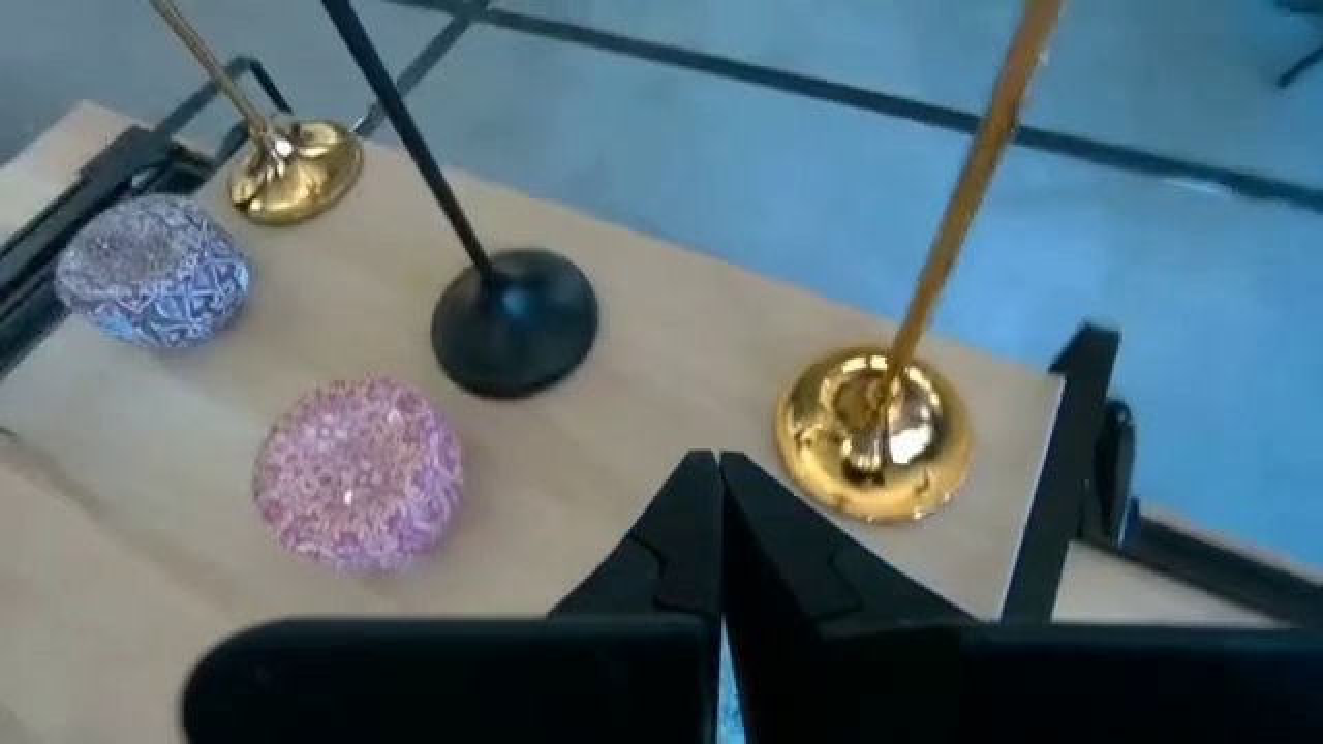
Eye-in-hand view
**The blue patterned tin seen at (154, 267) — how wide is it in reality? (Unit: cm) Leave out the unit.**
6.5

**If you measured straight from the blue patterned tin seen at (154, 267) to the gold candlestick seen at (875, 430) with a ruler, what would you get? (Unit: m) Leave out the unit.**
0.280

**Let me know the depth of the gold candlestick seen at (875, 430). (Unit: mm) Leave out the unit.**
223

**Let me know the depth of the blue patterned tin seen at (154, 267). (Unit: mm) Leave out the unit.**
262

